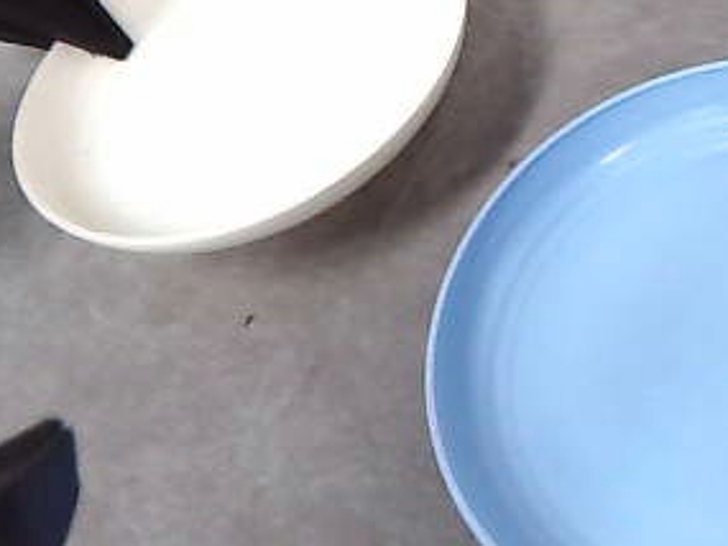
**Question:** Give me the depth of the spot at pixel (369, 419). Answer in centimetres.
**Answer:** approximately 41.8 cm

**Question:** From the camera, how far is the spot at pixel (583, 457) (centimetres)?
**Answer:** approximately 36.3 cm

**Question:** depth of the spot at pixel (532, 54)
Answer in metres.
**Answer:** approximately 0.465 m

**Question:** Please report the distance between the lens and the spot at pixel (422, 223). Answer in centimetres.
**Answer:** approximately 44.8 cm

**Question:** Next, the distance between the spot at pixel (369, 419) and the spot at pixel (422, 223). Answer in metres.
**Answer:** approximately 0.080 m

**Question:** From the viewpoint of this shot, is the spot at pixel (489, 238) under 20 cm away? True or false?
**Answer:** false

